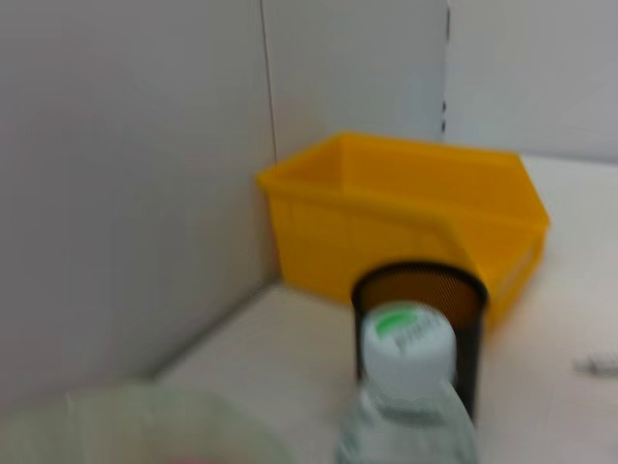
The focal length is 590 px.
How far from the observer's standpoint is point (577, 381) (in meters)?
0.426

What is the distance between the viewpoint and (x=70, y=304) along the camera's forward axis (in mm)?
395

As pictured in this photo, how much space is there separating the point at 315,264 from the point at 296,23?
21.8cm

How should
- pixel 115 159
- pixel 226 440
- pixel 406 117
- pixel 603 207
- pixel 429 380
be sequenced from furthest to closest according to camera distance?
pixel 406 117
pixel 603 207
pixel 115 159
pixel 226 440
pixel 429 380

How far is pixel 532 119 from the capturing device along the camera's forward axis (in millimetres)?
812

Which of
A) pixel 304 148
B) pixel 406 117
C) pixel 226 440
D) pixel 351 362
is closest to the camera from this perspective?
pixel 226 440

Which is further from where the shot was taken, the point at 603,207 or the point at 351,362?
the point at 603,207

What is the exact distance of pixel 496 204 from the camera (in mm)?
532

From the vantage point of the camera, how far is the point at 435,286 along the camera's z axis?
0.396 metres

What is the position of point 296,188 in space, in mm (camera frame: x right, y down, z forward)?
(-5, -39, 495)

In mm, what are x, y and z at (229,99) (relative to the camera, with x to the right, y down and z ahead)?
(-59, -110, 479)

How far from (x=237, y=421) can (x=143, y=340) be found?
0.142 metres

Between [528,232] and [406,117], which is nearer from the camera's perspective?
[528,232]

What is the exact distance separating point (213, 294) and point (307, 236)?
0.097 m

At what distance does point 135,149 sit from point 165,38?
3.17 inches

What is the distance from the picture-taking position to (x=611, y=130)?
2.510 feet

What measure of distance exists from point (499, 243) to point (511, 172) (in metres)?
0.067

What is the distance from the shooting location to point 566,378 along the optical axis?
1.407 ft

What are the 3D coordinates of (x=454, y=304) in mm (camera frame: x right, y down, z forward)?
(100, 47, 389)

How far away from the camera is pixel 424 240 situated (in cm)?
44.3

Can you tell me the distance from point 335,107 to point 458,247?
25.3cm

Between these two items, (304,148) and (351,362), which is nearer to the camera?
(351,362)

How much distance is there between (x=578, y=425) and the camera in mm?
389
